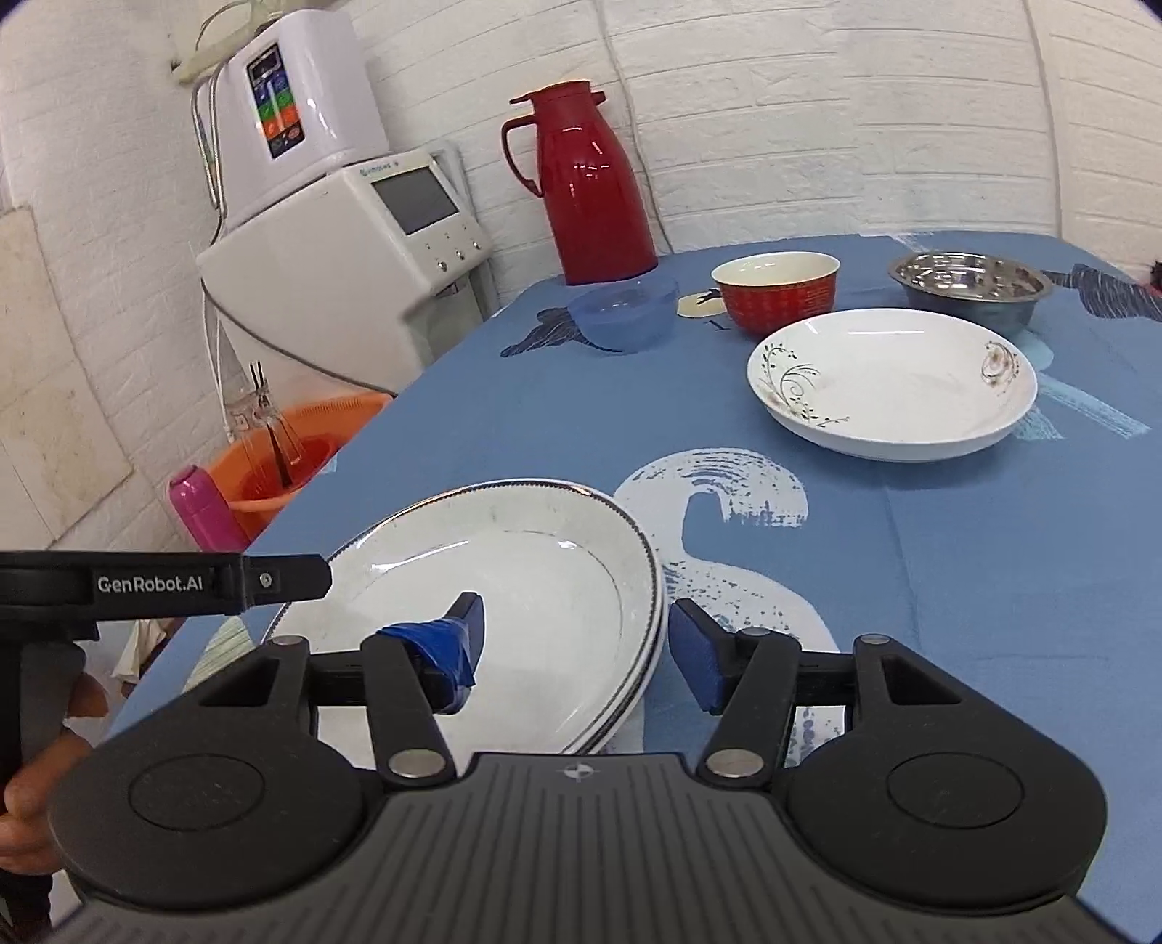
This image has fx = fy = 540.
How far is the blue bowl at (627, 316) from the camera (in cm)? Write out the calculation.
Actual size ≈ 8.7 cm
Opposite edges: (577, 326), (676, 307)
Apparent size = √((676 − 577)² + (326 − 307)²) = 101 px
Depth = focal length × actual size / apparent size = 540 × 8.7 / 101 = 46.5 cm
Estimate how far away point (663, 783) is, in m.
0.053
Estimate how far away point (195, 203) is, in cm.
77.1
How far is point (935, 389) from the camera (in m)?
0.285
